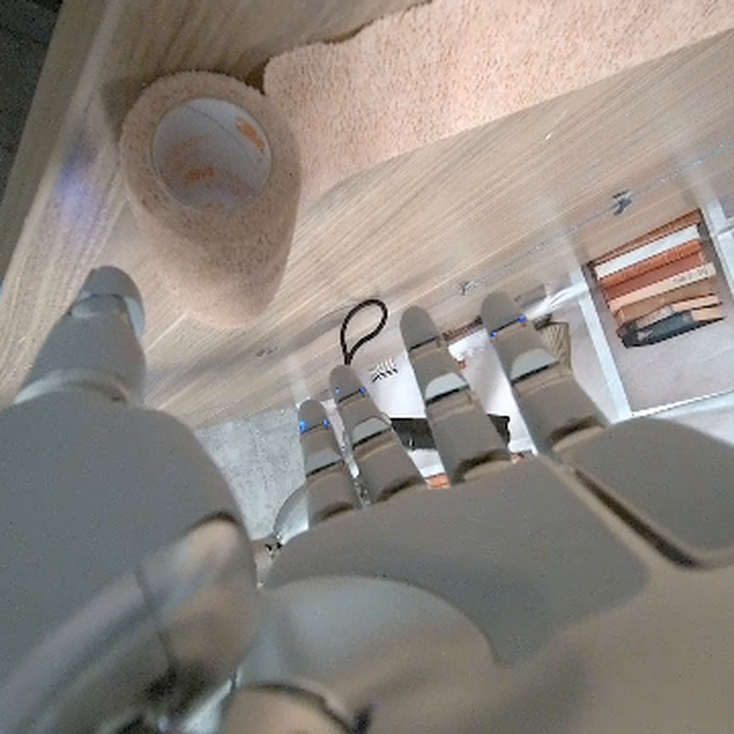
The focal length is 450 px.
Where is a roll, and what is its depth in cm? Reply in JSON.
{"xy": [206, 143], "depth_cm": 13.9}
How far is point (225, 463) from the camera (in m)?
0.992
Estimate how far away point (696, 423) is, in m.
0.638
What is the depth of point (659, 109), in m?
0.266
